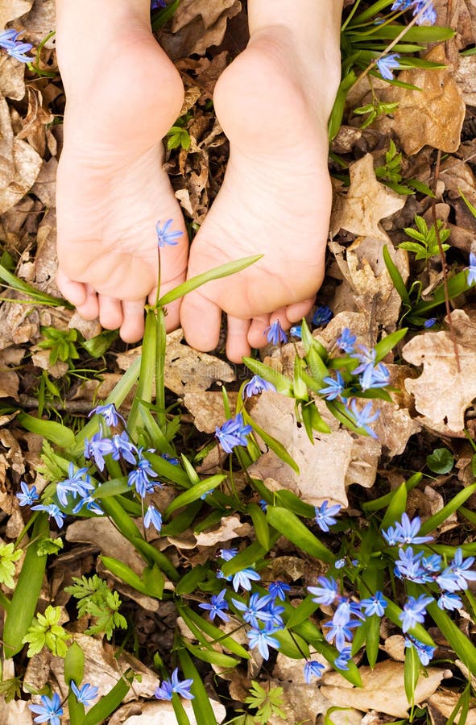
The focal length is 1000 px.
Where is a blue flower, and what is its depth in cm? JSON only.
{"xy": [74, 484], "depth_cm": 54.9}
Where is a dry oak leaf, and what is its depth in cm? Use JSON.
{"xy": [380, 689], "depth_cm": 59.3}
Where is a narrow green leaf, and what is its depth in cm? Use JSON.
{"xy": [207, 278], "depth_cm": 56.1}
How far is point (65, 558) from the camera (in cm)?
62.8
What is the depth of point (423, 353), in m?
0.583
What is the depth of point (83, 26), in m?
0.578
